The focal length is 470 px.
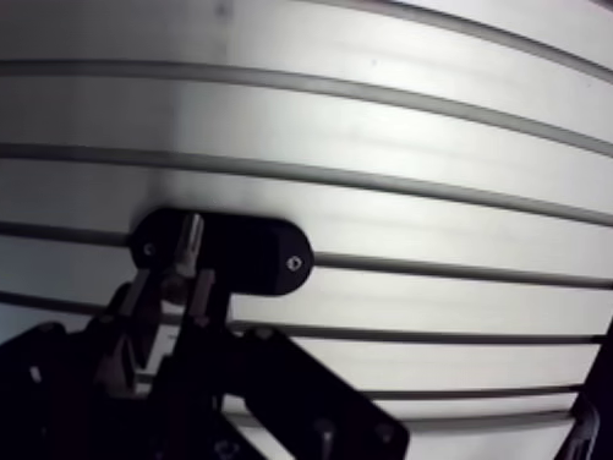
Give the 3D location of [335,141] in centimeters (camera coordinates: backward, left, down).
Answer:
(-25.7, -1.7, -4.9)

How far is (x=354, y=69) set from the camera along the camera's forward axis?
0.803 feet

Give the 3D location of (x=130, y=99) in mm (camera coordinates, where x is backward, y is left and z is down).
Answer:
(-235, 94, -72)

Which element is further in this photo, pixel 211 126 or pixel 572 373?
pixel 572 373

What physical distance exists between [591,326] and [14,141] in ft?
1.428

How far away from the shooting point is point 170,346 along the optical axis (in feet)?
0.951

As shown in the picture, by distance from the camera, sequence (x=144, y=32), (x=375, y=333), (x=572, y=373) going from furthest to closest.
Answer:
(x=572, y=373)
(x=375, y=333)
(x=144, y=32)

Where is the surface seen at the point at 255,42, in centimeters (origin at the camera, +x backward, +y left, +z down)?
(-23.4, 2.6, -10.0)

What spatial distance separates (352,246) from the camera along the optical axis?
27.8 centimetres

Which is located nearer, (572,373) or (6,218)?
(6,218)

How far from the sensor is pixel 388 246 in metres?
0.281

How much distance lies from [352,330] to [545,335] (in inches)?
6.34

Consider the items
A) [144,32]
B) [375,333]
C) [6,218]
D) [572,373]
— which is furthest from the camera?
[572,373]

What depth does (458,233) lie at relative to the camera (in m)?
0.284

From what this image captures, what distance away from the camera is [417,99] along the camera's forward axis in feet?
0.856

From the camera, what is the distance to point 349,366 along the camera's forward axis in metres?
0.308

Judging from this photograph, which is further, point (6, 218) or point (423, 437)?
point (423, 437)

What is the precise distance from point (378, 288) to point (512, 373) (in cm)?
14.5

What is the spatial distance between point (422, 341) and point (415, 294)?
40mm

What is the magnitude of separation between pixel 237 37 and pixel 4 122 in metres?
0.145

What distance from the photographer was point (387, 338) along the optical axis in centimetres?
30.8

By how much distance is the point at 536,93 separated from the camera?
260 mm

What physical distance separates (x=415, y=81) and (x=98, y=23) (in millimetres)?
178
